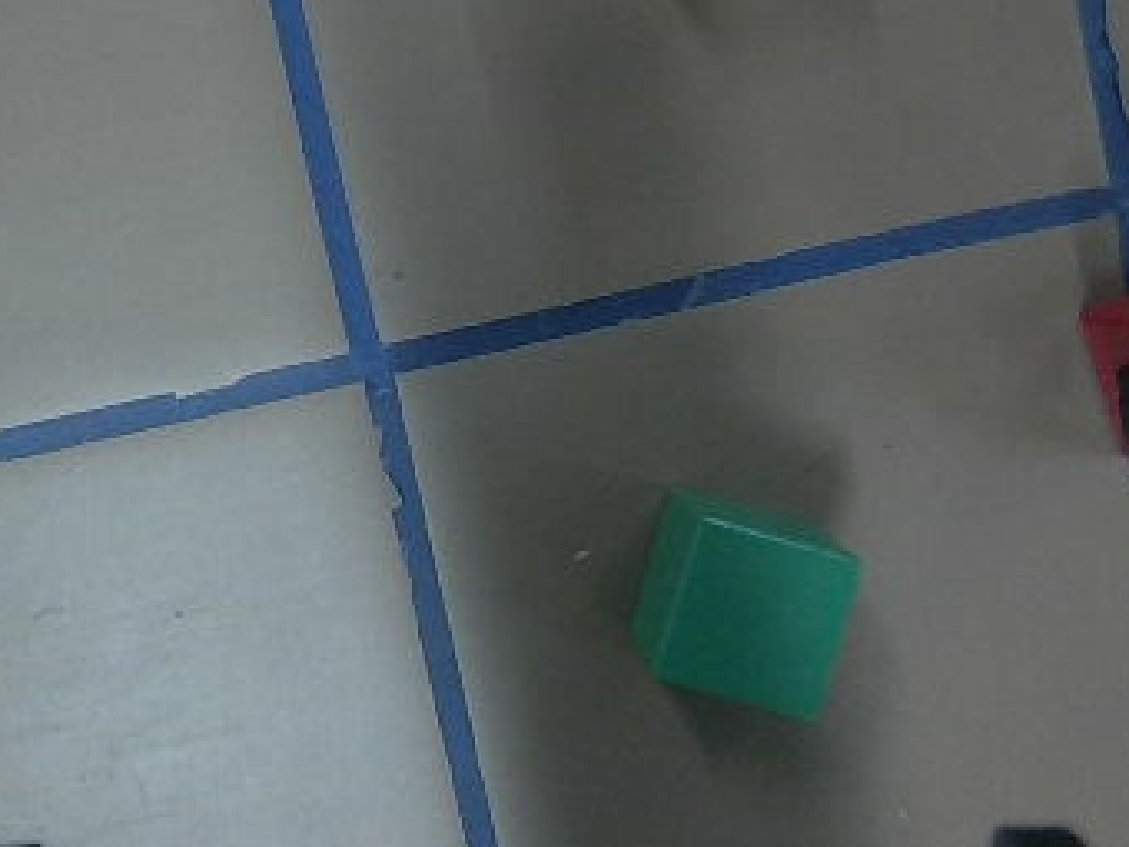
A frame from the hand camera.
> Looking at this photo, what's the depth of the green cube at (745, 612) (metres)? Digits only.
0.439
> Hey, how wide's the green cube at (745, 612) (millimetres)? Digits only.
60
